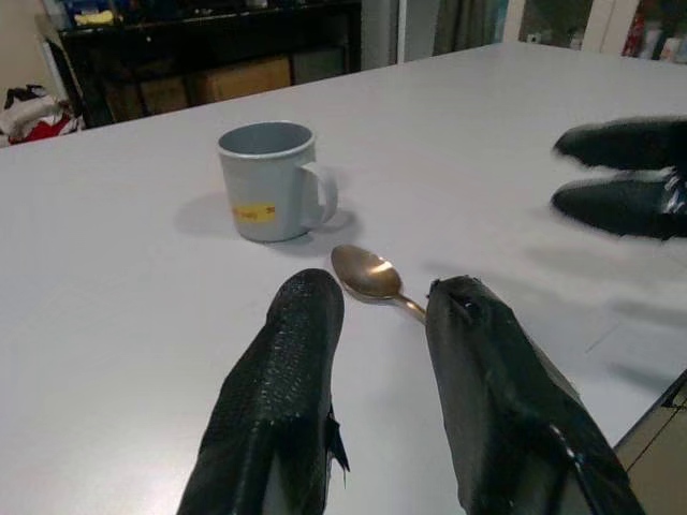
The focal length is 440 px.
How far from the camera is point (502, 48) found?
1009 millimetres

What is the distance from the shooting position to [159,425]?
24.1cm

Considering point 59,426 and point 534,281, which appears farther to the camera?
point 534,281

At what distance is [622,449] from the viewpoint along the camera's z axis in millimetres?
229

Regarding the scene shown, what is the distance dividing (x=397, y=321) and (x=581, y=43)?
3.994 ft

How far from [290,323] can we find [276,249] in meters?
0.299

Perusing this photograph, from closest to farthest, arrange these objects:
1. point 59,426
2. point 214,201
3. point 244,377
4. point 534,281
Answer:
point 244,377
point 59,426
point 534,281
point 214,201

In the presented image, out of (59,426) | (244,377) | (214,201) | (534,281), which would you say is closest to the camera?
(244,377)

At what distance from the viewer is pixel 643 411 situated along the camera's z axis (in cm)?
24.0

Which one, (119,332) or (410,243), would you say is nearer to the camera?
(119,332)

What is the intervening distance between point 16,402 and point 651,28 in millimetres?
1314

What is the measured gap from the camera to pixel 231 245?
37.6 cm

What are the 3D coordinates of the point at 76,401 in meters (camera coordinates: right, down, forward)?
(-0.156, 0.082, 0.254)

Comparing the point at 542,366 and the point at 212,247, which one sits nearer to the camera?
the point at 542,366

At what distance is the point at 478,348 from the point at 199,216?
0.383m

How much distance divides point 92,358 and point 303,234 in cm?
18.2

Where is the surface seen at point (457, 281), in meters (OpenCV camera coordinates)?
(0.022, 0.004, 0.087)

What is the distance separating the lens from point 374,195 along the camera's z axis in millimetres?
438

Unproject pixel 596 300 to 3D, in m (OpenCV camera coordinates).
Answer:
(0.175, 0.029, 0.311)

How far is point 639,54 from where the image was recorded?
3.415ft

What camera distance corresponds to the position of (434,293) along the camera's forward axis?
0.093 meters

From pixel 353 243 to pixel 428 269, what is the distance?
0.069 m

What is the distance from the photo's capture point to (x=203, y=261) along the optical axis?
358mm
